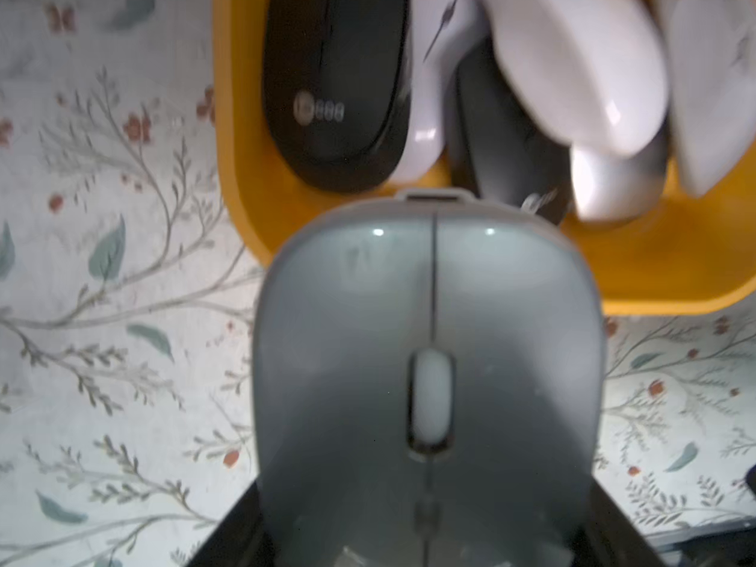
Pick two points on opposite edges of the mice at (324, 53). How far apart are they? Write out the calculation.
True span ≈ 5.3 cm
Opposite edges: (263, 53), (405, 53)
Apparent span = 405 - 263 = 142 px
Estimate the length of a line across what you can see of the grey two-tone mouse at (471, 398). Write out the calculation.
True span ≈ 5.2 cm
Opposite edges: (253, 397), (599, 399)
Apparent span = √((599 - 253)² + (399 - 397)²) = 346 px
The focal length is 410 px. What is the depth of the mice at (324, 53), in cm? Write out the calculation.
Depth = focal length × true span / apparent span = 410 × 5.3 / 142 = 15.3 cm
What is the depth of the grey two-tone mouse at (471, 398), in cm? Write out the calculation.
Depth = focal length × true span / apparent span = 410 × 5.2 / 346 = 6.2 cm
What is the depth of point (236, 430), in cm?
21.9
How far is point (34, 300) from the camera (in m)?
0.191
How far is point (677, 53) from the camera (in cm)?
16.5
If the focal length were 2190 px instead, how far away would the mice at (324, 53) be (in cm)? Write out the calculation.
Depth = focal length × true span / apparent span = 2190 × 5.3 / 142 = 81.7 cm
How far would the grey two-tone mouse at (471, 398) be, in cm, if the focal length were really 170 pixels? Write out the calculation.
Depth = focal length × true span / apparent span = 170 × 5.2 / 346 = 2.6 cm
